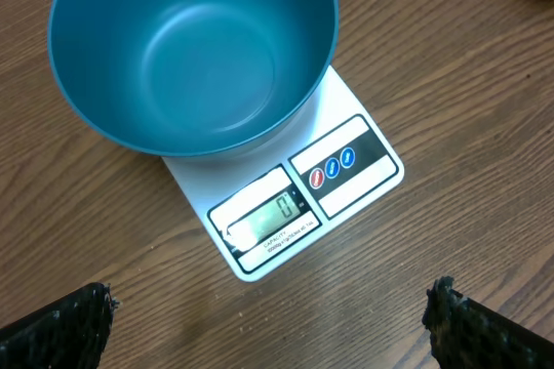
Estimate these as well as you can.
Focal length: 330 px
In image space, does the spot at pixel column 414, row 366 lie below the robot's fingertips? Yes.
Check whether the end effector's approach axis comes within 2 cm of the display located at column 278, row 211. No.
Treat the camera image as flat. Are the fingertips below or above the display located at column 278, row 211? Below.
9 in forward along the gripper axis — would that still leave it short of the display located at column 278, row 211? No.
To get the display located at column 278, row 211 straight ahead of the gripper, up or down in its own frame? Down.
